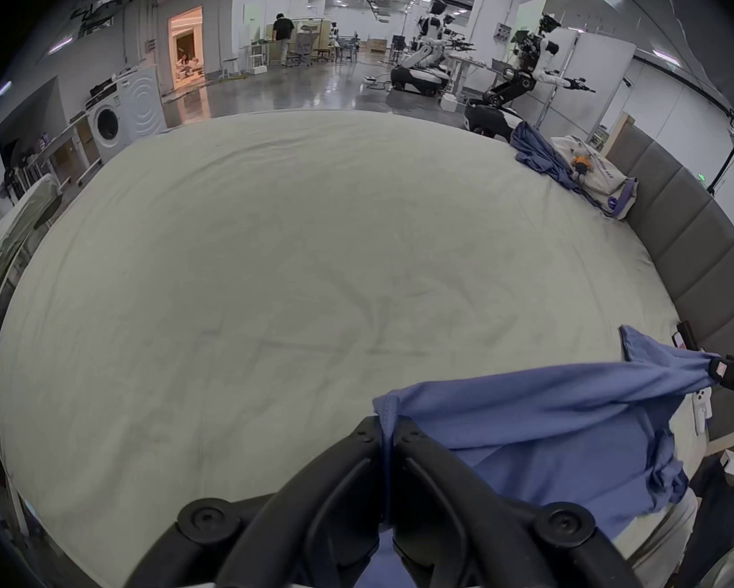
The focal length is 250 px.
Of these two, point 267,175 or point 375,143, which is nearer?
point 267,175

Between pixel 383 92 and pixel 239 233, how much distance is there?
3630 millimetres

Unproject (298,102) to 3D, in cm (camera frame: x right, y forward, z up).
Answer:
(-80.0, 226.4, 214.5)

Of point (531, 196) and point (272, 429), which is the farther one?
point (531, 196)

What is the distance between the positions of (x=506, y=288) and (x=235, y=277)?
34.6cm

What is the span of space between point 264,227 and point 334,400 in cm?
24.7

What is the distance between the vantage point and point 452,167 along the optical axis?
494 millimetres

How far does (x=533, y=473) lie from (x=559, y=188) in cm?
76.9

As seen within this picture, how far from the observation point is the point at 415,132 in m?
0.61

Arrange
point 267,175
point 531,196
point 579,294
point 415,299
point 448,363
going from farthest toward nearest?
point 531,196
point 267,175
point 579,294
point 415,299
point 448,363

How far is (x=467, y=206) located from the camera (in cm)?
40.8

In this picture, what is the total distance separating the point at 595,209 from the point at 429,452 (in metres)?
0.91

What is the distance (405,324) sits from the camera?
10.32 inches

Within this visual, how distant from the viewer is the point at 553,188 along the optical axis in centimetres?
55.5

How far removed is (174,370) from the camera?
0.675 ft

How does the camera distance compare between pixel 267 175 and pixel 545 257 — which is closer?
pixel 545 257

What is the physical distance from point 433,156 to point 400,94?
3303mm

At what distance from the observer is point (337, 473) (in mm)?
63

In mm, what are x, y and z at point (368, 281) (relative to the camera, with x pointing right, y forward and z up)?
(1, 289, 14)

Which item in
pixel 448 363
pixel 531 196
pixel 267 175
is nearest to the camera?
pixel 448 363

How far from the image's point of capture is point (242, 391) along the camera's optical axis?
0.675 ft

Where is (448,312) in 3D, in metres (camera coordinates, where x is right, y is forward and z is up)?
(0.093, 0.276, -0.020)

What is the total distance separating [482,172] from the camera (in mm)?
508
